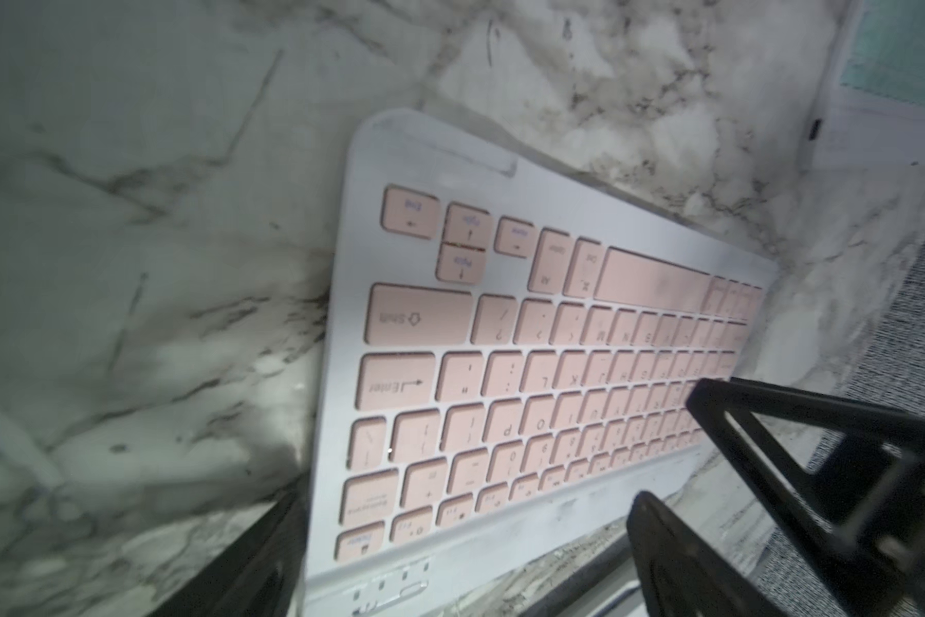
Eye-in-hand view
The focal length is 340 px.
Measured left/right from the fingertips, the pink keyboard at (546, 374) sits 30 mm to the right.
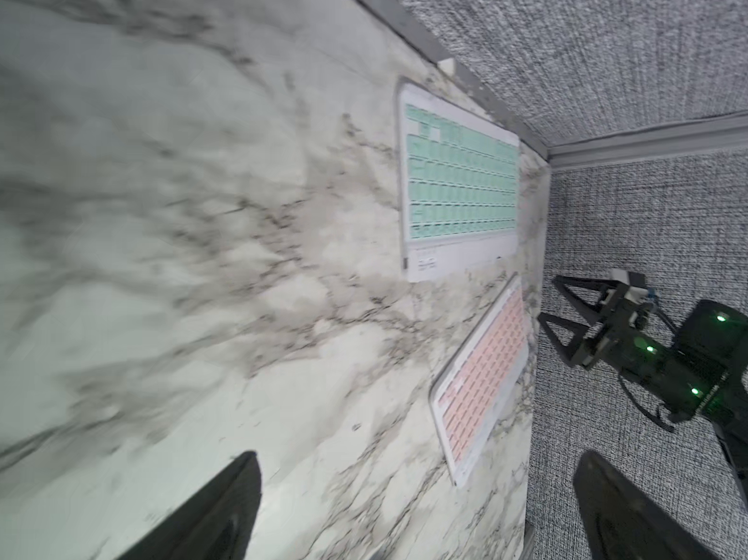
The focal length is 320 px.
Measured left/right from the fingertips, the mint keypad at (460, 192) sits 48 mm to the right.
